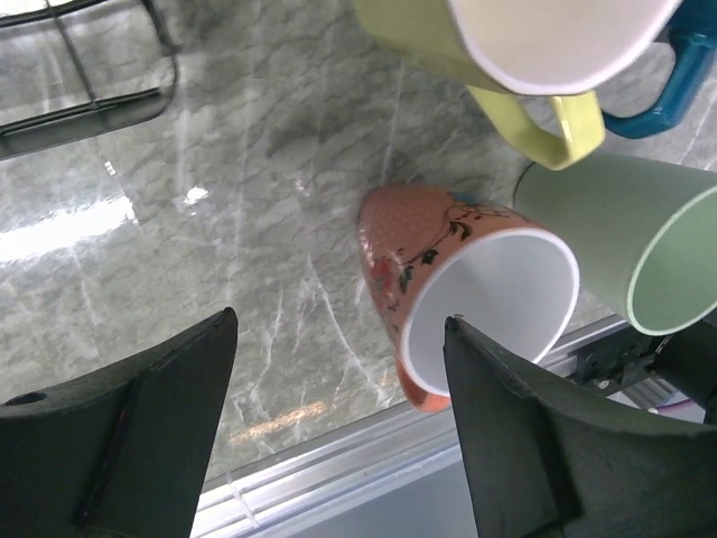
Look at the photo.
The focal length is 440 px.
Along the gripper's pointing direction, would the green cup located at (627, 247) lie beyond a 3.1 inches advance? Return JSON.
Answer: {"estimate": false}
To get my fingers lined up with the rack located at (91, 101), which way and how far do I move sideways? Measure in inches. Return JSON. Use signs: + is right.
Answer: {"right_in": -4.3}
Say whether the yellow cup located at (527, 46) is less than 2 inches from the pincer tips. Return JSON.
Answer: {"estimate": false}
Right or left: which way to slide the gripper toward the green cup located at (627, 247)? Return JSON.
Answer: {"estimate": "right"}
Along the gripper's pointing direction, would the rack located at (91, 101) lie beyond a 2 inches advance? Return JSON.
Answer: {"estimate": true}
